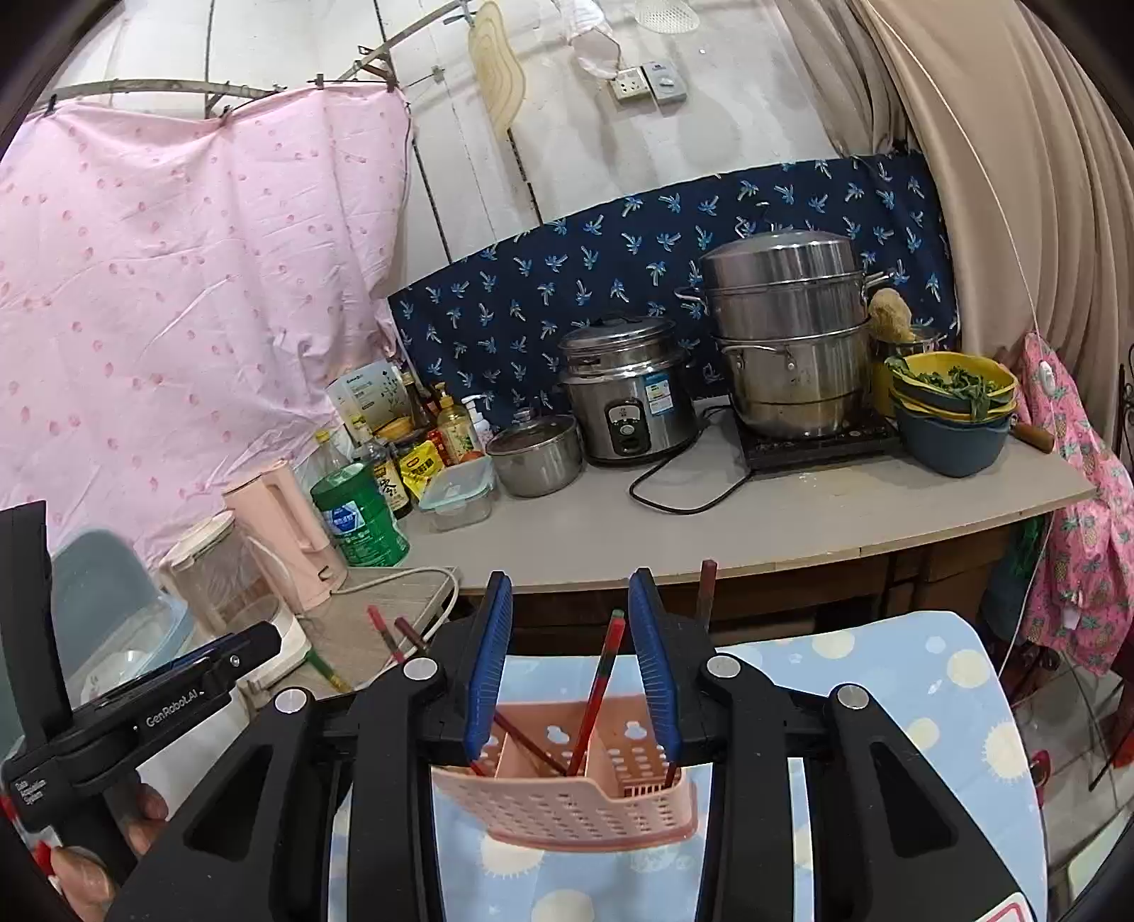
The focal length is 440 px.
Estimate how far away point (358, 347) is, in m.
1.024
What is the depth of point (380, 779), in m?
0.050
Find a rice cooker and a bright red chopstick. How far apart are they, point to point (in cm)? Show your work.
Rice cooker: at (624, 372), depth ≈ 75.6 cm
Bright red chopstick: at (616, 625), depth ≈ 24.5 cm
Gap across the image ≈ 27.8 cm
Depth gap = 75.6 − 24.5 = 51.1 cm
Total distance = √(gap across the image² + depth gap²) = √(27.8² + 51.1²) = 58.2 cm
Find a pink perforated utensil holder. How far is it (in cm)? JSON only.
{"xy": [620, 805], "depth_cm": 22.5}
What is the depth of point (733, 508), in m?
0.618
